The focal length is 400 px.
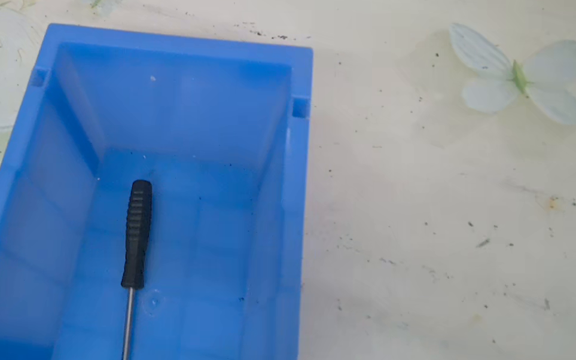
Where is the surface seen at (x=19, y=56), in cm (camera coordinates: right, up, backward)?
(-24.4, 10.8, -32.0)

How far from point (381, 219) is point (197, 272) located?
14.0 cm

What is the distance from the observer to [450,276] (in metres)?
0.319

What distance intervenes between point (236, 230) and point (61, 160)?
0.437 ft

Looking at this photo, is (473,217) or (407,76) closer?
(473,217)

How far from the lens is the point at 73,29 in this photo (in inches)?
8.27

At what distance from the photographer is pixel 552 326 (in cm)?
31.9

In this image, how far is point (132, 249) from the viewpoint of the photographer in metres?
0.259

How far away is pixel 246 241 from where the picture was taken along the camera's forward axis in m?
0.295

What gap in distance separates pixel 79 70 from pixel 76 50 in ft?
0.053

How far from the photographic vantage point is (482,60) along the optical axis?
1.310ft

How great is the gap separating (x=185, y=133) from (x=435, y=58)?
0.228m

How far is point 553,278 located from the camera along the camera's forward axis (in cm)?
33.3

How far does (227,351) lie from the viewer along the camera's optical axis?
26.4cm

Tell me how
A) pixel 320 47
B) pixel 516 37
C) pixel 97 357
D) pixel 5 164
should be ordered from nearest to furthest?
1. pixel 5 164
2. pixel 97 357
3. pixel 320 47
4. pixel 516 37

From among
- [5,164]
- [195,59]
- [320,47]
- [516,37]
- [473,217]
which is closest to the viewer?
[5,164]

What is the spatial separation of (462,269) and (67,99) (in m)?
0.287

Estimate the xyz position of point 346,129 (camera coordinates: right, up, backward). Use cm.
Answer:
(4.0, 3.7, -35.0)

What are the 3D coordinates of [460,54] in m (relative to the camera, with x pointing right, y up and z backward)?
(0.135, 0.098, -0.399)

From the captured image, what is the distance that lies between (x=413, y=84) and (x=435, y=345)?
0.192 metres

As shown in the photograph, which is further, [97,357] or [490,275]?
[490,275]

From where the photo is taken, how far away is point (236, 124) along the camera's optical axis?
271 mm

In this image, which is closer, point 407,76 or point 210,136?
point 210,136
